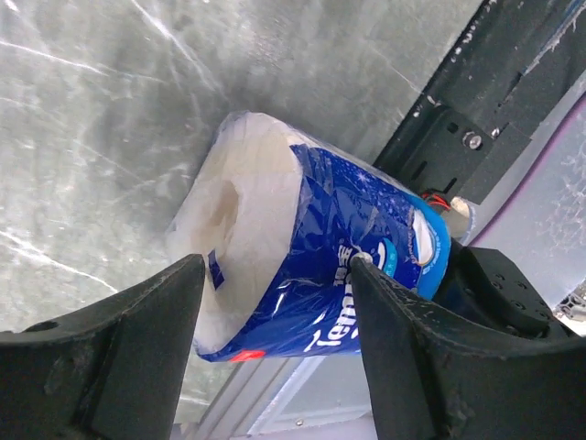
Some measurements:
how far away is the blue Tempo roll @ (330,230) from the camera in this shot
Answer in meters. 0.139
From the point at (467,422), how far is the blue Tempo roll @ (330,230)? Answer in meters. 0.086
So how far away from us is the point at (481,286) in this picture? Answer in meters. 0.185
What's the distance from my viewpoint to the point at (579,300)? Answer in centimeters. 57.4
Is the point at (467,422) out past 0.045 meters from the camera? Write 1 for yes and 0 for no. 1
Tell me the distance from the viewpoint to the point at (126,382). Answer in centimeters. 8.8
